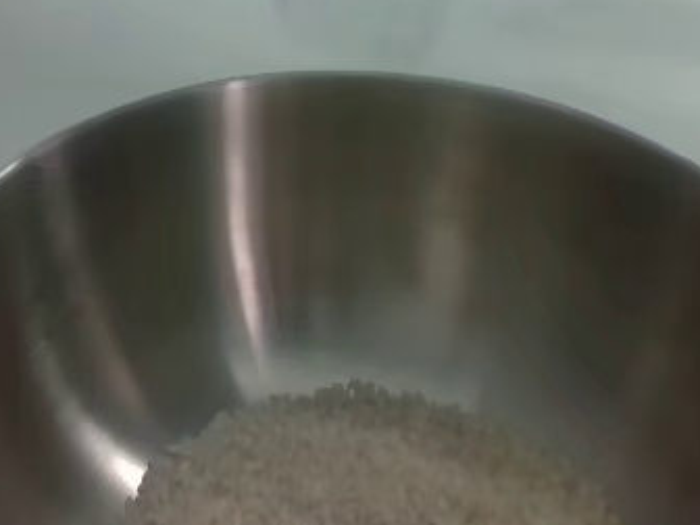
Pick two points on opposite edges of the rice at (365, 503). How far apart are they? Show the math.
Real size ~ 12.6 cm
Opposite edges: (136, 503), (605, 503)
Size in the image = 605 - 136 = 469 px
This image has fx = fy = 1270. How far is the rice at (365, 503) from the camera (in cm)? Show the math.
Depth = focal length * real size / size in the image = 1270 * 12.6 / 469 = 34.1 cm
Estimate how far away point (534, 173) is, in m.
0.36
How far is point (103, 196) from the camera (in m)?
0.36
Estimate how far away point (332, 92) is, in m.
0.38
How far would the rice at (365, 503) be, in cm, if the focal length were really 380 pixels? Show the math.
Depth = focal length * real size / size in the image = 380 * 12.6 / 469 = 10.2 cm
